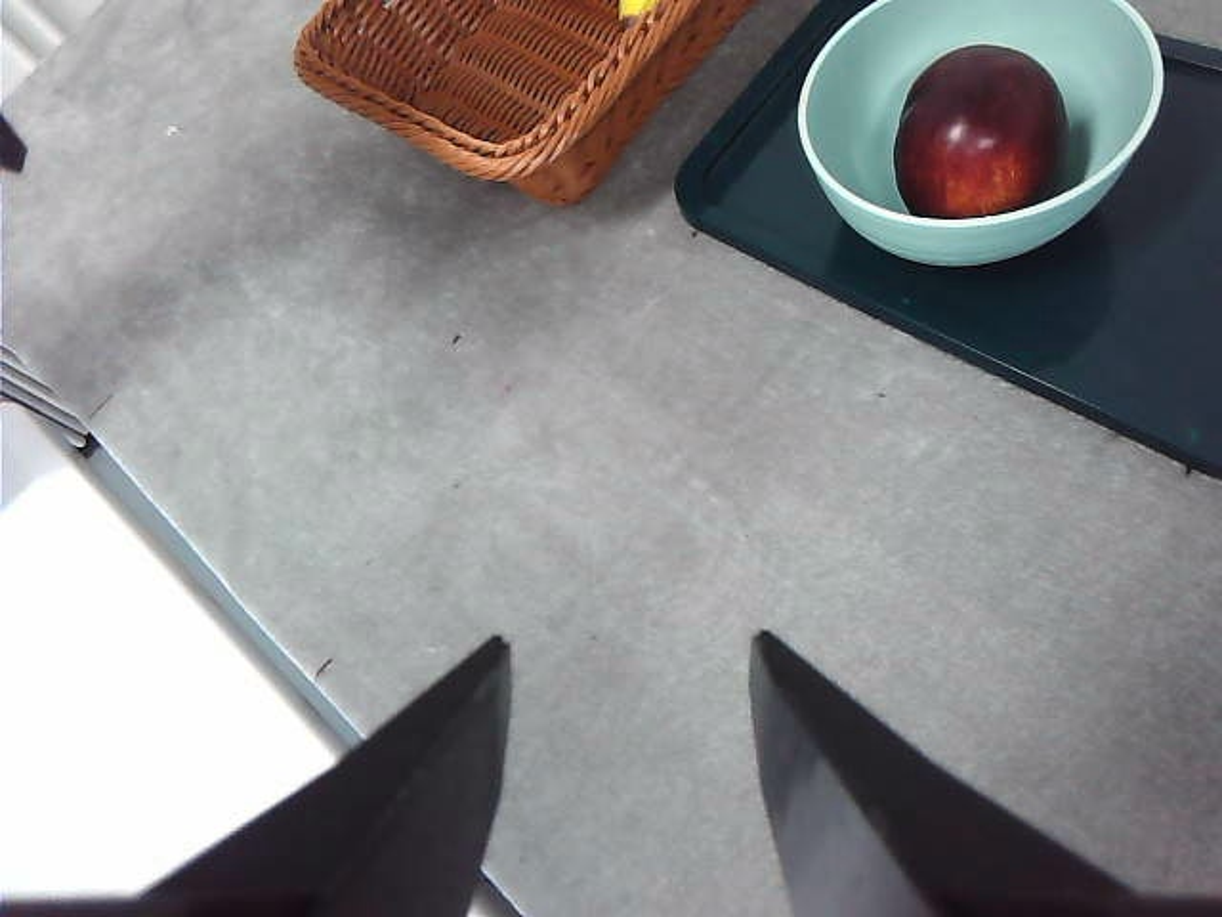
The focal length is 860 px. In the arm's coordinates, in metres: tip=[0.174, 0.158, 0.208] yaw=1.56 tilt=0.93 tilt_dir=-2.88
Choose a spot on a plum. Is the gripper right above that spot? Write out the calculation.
Plum: at (980, 130)
Spot straight below the gripper: (823, 819)
Offset right in the picture: about 0.086 m
Offset up in the picture: about 0.211 m
Picture right, in the arm's axes = (cos(yaw), sin(yaw)) = (cos(1.56), sin(1.56)) = (0.011, 1.000)
Picture up, in the arm's axes = (-sin(yaw), cos(yaw)) = (-1.000, 0.011)
Move = offset right * picture right + offset up * picture up = 0.086 * (0.011, 1.000) + 0.211 * (-1.000, 0.011) = (-0.210, 0.088) m
Goal = tip + move = (0.174, 0.158) + (-0.210, 0.088) = (-0.036, 0.246) m
Length of the move = sqrt((-0.210)^2 + 0.088^2) = 0.228 m
Lined up (within 0.02 m)? 0.228 >= 0.02, so no
